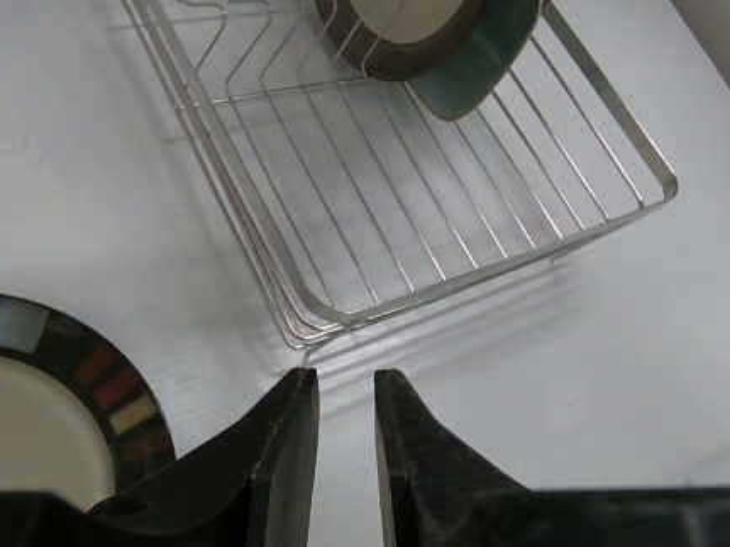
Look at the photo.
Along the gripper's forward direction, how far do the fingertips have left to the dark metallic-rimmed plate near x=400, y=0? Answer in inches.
15.9 in along the approach axis.
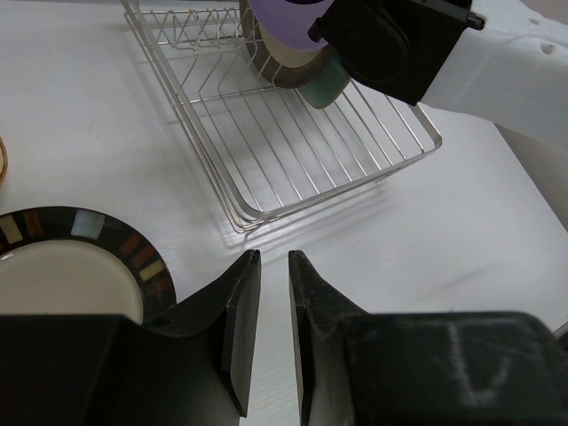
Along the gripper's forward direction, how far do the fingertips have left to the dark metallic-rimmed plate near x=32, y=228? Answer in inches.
4.9 in along the approach axis.
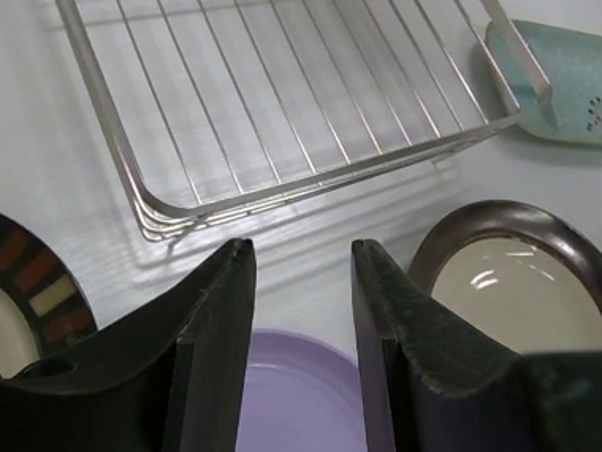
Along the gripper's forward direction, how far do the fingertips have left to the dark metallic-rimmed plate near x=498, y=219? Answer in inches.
7.9 in along the approach axis.
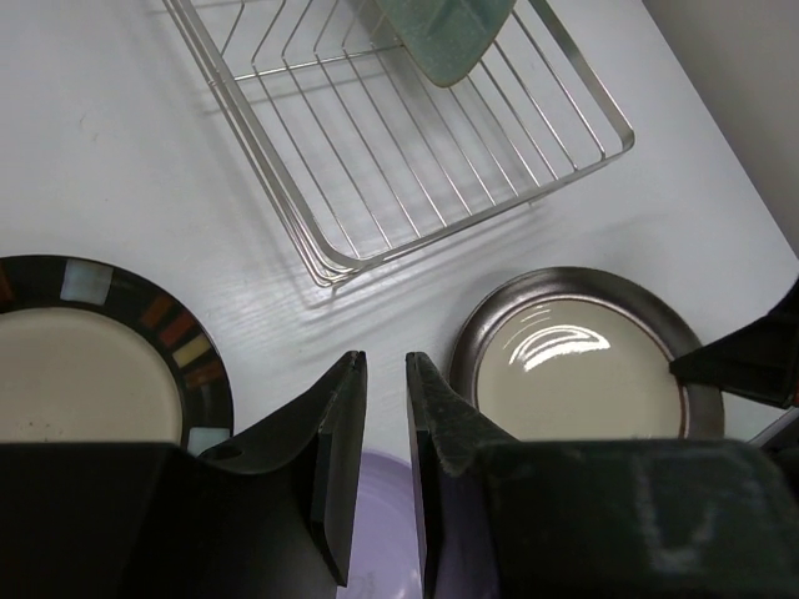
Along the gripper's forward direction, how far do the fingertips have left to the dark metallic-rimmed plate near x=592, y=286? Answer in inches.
8.1 in along the approach axis.
